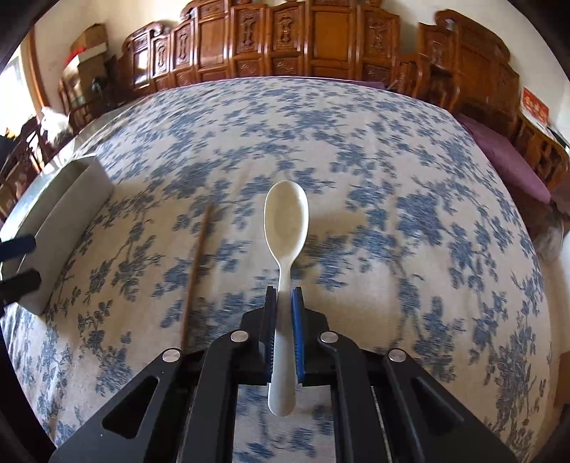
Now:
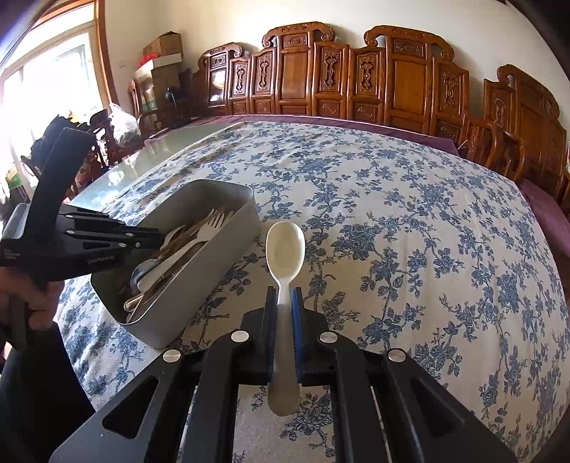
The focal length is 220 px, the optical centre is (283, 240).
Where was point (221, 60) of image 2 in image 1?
[143, 41]
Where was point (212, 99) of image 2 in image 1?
[137, 81]
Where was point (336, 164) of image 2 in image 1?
[209, 112]
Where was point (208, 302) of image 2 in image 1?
[66, 267]
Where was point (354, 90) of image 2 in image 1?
[272, 46]
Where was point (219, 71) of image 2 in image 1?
[142, 52]
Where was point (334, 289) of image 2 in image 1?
[148, 233]
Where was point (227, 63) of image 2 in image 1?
[149, 42]
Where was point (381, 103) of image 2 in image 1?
[301, 55]
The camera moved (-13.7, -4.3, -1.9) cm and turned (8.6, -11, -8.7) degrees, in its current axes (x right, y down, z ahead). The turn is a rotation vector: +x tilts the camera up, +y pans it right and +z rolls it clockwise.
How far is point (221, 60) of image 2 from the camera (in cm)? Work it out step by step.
In image 1: (143, 41)
Lens distortion: too large to triangulate
Depth by eye ≈ 127.4 cm
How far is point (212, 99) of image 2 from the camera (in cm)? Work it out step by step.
In image 1: (137, 81)
Lens distortion: too large to triangulate
Depth by eye ≈ 150.9 cm
